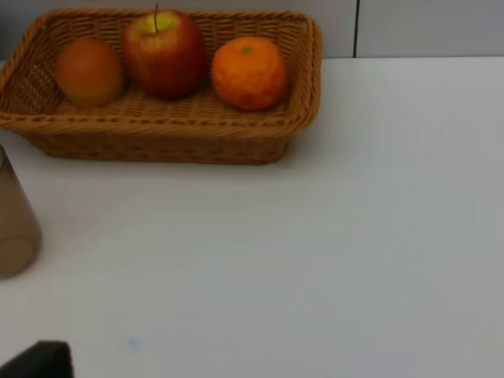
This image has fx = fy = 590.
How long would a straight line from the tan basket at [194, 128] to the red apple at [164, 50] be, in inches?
4.5 in.
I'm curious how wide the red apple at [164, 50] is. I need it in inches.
3.1 in.
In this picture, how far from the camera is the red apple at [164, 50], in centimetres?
56.8 cm.
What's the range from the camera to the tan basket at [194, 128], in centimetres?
50.1 cm.
